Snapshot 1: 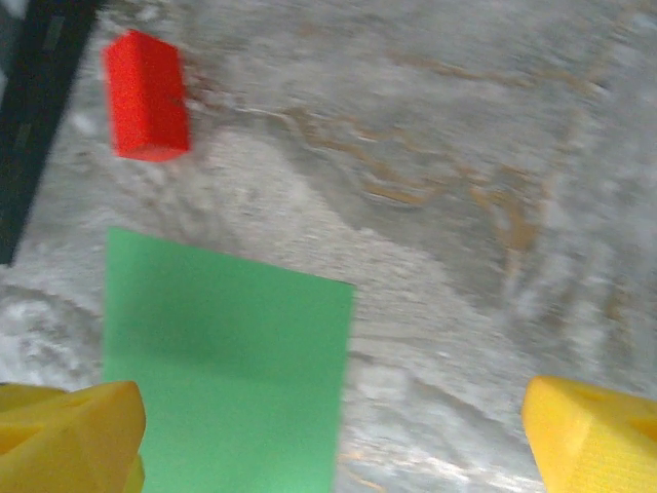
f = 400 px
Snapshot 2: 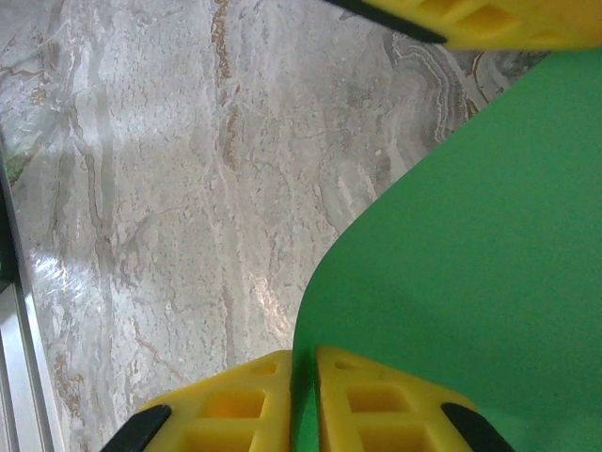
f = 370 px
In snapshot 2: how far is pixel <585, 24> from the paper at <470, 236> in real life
53 mm
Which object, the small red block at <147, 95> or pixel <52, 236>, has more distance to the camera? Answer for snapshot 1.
pixel <52, 236>
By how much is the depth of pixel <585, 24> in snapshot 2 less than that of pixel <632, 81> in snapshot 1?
42 mm
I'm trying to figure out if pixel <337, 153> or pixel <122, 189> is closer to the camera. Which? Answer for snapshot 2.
pixel <337, 153>
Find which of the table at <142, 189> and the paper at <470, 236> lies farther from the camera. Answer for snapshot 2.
the table
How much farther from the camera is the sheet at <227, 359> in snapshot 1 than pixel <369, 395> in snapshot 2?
148 mm
